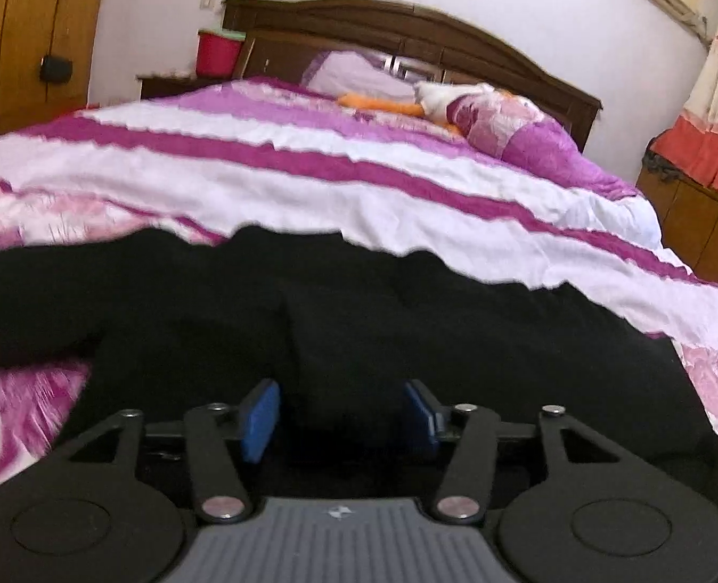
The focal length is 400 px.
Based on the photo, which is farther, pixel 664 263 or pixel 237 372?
pixel 664 263

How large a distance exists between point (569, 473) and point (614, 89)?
2555mm

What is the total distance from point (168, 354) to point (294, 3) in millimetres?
2140

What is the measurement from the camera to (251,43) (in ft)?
5.597

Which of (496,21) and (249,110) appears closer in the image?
(249,110)

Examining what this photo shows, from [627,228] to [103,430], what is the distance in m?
0.967

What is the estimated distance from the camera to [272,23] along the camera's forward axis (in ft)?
5.589

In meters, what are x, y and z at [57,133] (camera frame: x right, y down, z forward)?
(-0.538, -0.289, 0.522)

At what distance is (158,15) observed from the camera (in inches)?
66.14

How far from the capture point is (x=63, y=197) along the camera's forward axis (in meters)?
0.299

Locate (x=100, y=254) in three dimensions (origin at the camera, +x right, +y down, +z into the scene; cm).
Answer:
(-17.3, -2.6, 22.7)

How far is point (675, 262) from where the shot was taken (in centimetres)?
74.3

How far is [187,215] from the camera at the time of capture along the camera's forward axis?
327mm

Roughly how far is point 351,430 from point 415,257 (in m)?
0.201

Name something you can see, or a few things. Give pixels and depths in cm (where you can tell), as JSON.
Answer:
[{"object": "orange toy", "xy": [380, 103], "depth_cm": 143.2}, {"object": "bed", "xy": [288, 174]}, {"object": "red bucket", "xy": [217, 51], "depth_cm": 162.7}, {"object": "dark headboard", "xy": [396, 31], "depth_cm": 172.3}, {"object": "black garment", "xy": [396, 308]}]

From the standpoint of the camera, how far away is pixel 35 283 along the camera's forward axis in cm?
17.9

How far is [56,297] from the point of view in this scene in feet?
0.573

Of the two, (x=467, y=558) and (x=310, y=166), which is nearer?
(x=467, y=558)
